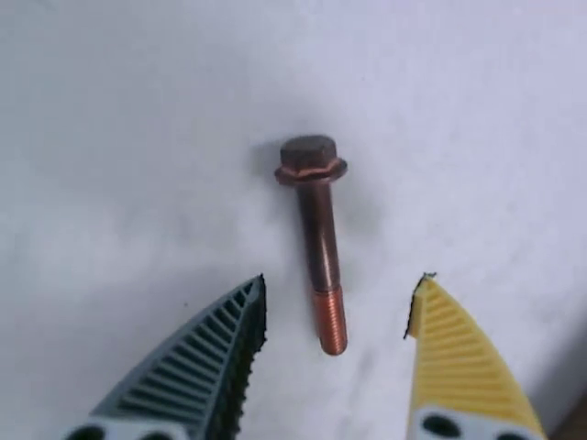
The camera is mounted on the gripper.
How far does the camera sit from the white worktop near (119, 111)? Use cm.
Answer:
12.2 centimetres
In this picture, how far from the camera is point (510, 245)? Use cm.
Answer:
15.2 centimetres
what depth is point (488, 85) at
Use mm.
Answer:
134 millimetres
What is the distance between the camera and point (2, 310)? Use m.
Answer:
0.134 metres
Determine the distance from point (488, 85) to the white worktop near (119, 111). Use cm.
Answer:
11.5 centimetres
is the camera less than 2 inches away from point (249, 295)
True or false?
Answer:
false
